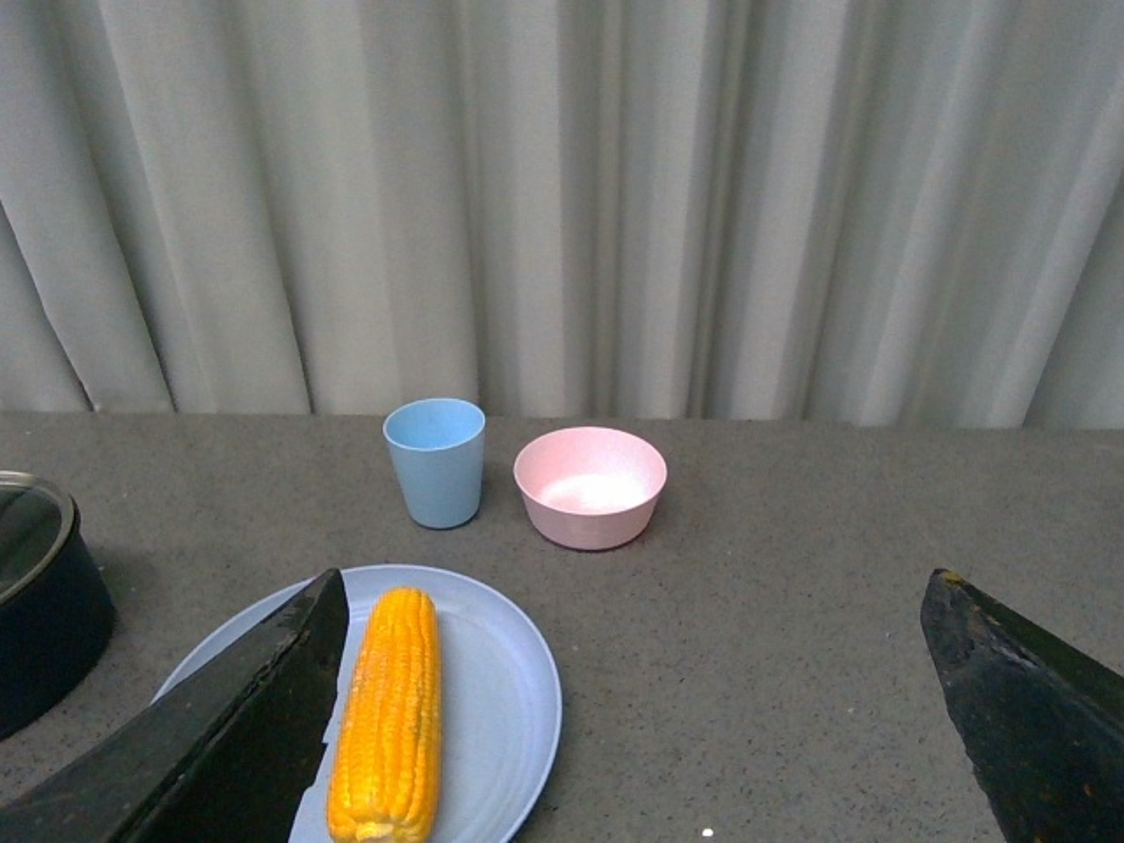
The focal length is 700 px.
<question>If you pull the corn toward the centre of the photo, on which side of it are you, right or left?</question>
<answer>right</answer>
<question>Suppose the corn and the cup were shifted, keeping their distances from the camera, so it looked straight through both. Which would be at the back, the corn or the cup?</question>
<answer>the cup</answer>
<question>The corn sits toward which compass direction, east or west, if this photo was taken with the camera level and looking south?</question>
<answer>east</answer>
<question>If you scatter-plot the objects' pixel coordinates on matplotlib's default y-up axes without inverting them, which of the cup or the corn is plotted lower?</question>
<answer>the cup</answer>
